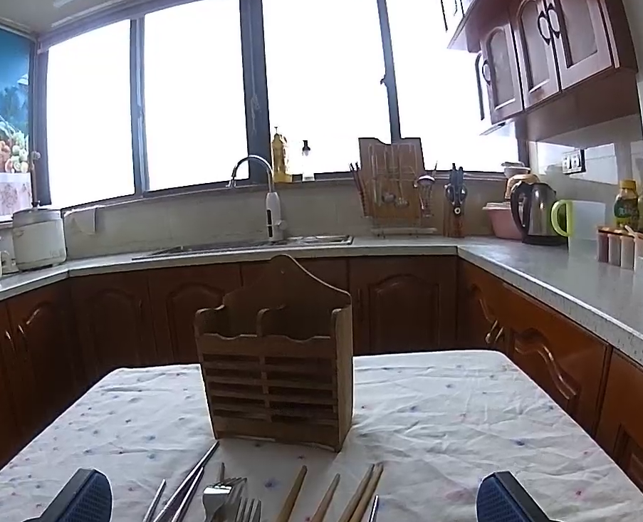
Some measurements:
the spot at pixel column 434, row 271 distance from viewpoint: 1.39 m.
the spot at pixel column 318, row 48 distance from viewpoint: 2.04 m.
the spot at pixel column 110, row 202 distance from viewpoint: 2.05 m.
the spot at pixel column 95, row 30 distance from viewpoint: 2.08 m.
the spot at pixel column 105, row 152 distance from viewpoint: 2.17 m.
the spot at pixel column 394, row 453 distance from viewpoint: 0.38 m.
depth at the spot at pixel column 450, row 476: 0.34 m.
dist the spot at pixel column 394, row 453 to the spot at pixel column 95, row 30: 2.69 m.
